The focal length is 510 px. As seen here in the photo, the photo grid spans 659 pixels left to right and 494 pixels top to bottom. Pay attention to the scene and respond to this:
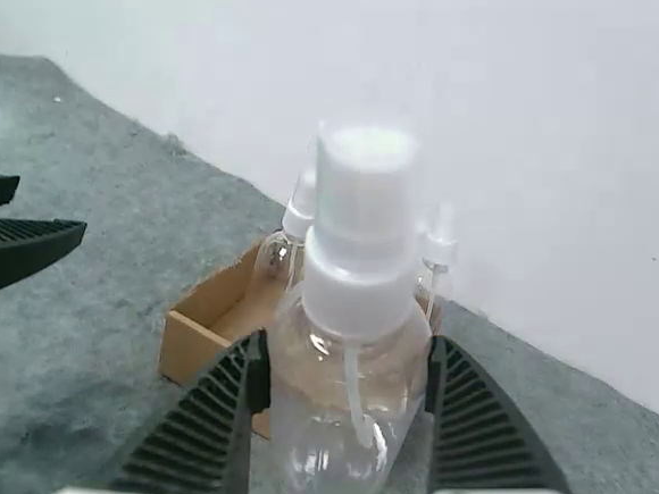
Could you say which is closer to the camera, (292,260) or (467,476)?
(467,476)

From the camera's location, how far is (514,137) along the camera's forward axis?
45.5 cm

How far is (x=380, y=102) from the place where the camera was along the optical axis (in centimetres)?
50.3

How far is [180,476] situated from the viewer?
0.084 meters

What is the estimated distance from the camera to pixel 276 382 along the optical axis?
12.7 cm

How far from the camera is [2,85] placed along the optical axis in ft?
2.054

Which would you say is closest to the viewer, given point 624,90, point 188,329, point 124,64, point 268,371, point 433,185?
point 268,371

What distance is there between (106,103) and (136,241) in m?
0.309

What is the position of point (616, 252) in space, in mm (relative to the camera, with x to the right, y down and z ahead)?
(254, 5, 445)

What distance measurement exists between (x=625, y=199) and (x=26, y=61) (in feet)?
2.430

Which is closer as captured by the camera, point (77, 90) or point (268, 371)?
point (268, 371)

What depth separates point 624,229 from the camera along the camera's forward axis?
0.436 m

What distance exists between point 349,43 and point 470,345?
12.26 inches

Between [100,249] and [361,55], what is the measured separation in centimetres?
29.6

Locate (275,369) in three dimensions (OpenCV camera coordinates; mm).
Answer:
(-13, 30, 125)

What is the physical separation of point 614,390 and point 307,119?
406 millimetres

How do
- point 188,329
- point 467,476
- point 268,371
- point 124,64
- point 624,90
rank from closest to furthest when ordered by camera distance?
point 467,476 → point 268,371 → point 188,329 → point 624,90 → point 124,64

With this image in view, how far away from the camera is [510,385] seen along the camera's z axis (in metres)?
0.437

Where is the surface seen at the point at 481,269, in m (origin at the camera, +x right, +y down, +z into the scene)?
(0.153, 0.023, 0.509)

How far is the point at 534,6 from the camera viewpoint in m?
0.413

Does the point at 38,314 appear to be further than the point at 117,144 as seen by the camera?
No

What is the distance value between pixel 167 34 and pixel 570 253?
1.624 feet

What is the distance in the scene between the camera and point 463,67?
0.455m
